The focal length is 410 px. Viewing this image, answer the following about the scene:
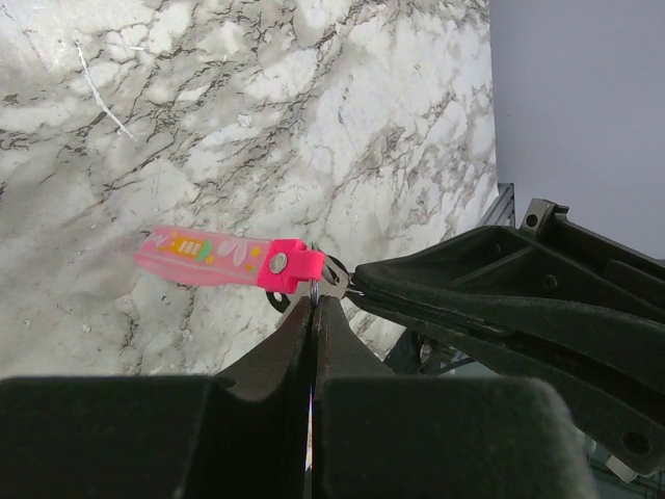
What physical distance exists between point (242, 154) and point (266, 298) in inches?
3.81

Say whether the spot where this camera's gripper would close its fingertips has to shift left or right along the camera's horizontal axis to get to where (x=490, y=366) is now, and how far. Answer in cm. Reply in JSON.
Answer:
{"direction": "right", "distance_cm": 6.7}

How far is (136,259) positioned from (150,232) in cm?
2.0

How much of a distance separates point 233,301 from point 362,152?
0.575 ft

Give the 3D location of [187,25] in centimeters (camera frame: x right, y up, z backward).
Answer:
(-7.7, 11.9, -20.9)

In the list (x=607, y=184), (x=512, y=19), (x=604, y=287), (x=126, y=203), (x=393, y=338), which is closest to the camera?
(x=604, y=287)

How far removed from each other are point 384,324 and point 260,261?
0.298m

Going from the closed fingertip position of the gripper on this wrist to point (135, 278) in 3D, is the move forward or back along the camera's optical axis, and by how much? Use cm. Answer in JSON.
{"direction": "forward", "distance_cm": 5.3}

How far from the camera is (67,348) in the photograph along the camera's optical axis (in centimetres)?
18.0

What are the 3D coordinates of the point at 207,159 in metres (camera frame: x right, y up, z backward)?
(-0.072, 0.054, -0.228)

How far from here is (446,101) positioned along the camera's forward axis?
0.481 metres

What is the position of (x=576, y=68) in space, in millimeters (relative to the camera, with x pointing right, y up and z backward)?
(344, 268, -578)

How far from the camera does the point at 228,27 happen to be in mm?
229

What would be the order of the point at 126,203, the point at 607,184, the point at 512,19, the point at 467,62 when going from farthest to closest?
the point at 607,184 > the point at 512,19 > the point at 467,62 > the point at 126,203

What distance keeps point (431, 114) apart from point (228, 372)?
17.11 inches

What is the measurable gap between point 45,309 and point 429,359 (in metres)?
0.422

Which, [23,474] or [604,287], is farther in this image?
[604,287]

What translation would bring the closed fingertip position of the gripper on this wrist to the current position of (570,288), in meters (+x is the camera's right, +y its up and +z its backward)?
(0.103, 0.005, -0.015)

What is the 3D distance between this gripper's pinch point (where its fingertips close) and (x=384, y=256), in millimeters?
261

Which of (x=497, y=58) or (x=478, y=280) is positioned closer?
(x=478, y=280)

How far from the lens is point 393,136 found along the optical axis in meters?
0.390

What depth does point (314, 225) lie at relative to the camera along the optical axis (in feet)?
1.018

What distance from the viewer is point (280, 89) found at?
266 millimetres

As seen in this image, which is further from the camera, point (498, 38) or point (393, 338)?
point (498, 38)

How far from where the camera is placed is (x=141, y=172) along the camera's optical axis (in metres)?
0.199

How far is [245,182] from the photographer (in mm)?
252

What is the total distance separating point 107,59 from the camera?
0.180 metres
